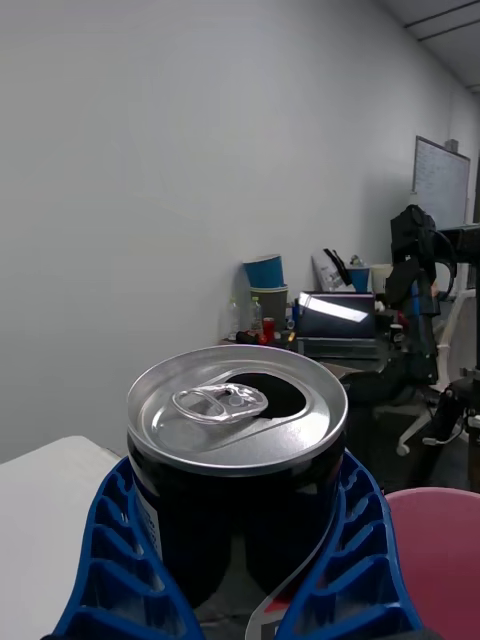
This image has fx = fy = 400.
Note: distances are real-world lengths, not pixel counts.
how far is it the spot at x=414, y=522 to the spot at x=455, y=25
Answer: About 4.34m, straight-line.
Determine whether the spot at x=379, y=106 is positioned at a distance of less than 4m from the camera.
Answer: yes
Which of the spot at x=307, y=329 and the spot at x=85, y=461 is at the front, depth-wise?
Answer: The spot at x=85, y=461, it seems.
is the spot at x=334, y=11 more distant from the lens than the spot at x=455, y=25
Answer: no
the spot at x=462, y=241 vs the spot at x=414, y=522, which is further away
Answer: The farther one is the spot at x=462, y=241.
